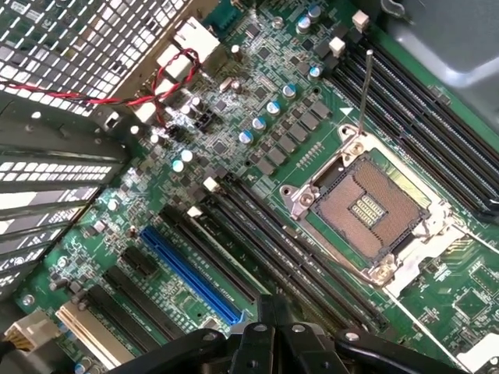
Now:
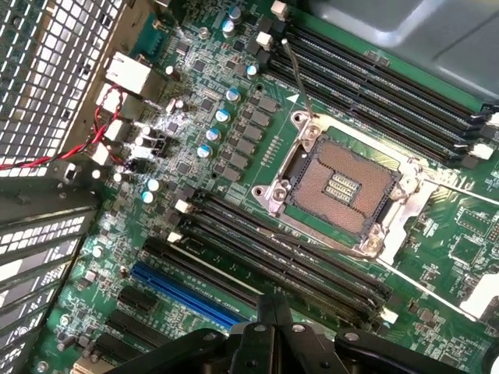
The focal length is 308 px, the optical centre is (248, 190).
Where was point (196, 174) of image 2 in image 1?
[231, 157]
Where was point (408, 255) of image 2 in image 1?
[413, 293]
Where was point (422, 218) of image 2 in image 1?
[437, 262]
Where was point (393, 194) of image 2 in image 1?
[416, 230]
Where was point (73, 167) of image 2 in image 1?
[116, 117]
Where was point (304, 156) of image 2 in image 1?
[340, 169]
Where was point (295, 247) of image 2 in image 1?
[306, 254]
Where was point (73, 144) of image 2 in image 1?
[123, 94]
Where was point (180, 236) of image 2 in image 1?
[200, 212]
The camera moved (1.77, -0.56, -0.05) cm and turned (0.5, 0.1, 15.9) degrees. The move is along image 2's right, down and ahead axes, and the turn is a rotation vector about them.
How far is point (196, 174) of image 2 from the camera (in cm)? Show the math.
Same point in image 1: (231, 157)
Lens distortion: small
Corrected for the turn = (231, 157) rotated by (-0.5, -0.1, -15.9) degrees = (222, 166)
Disparity in x = 222 - 196 = 26 px
Pixels from centre = 222 - 248 = -26 px
Depth = (focal length * move right - pixels from centre * move ahead) / disparity = (308 * 1.77 - (-26) * (-0.05)) / 26 = (545.16 - 1.3) / 26 = 543.86 / 26 = 20.9 cm
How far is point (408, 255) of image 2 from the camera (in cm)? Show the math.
Same point in image 1: (413, 293)
Lens distortion: small
Corrected for the turn = (413, 293) rotated by (-0.5, -0.1, -15.9) degrees = (435, 247)
Disparity in x = 435 - 408 = 27 px
Pixels from centre = 435 - 248 = 187 px
Depth = (focal length * move right - pixels from centre * move ahead) / disparity = (308 * 1.77 - 187 * (-0.05)) / 27 = (545.16 - (-9.35)) / 27 = 554.51 / 27 = 20.5 cm
